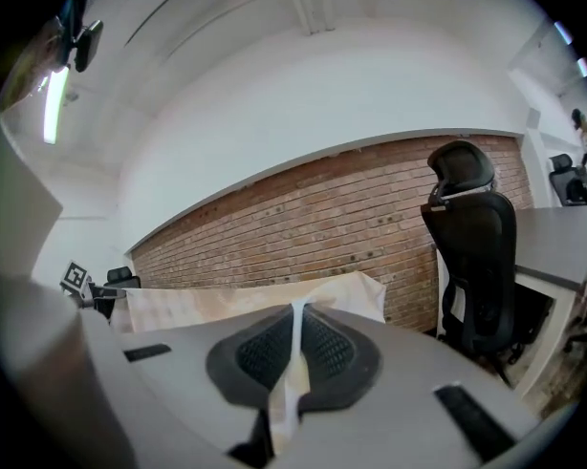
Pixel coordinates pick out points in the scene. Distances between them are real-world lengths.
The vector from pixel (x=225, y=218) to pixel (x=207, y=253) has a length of 37.1 cm.
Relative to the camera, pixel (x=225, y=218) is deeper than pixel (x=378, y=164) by 32.7 cm.
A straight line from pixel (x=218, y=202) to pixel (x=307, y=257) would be 83.3 cm long.
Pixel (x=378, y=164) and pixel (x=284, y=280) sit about 97.4 cm from each other.
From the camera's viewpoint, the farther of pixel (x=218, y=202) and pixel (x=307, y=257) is pixel (x=218, y=202).
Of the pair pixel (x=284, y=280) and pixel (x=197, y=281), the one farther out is pixel (x=197, y=281).
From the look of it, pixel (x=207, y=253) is 116.3 cm from the camera.
